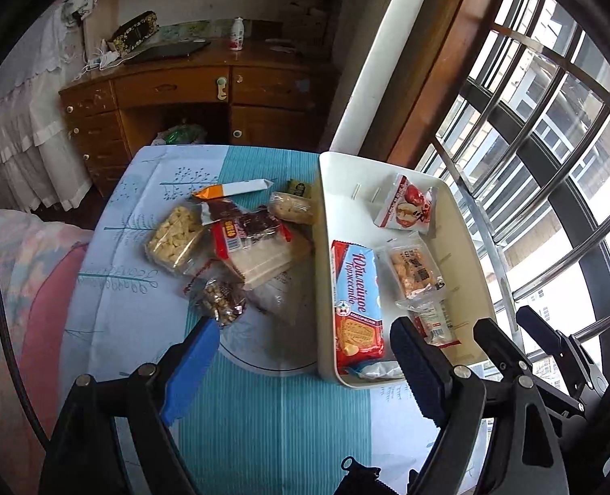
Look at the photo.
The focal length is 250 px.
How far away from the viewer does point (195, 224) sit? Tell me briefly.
Seen from the camera, point (195, 224) lies at a depth of 12.3 inches.
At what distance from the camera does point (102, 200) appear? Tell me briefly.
In this image, the depth of point (102, 200) is roughly 41.5 inches.
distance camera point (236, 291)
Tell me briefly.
From the lens, point (236, 291) is about 10.4 inches away.
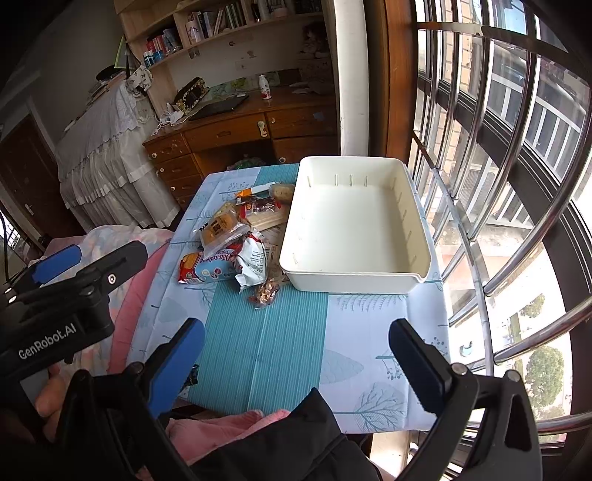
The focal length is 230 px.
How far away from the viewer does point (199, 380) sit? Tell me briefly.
Seen from the camera, point (199, 380) lies at a depth of 13.2 inches.
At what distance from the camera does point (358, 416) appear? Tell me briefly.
In this image, the depth of point (358, 416) is roughly 10.7 inches.
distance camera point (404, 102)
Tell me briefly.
From the lens, point (404, 102) is about 21.0 inches away.
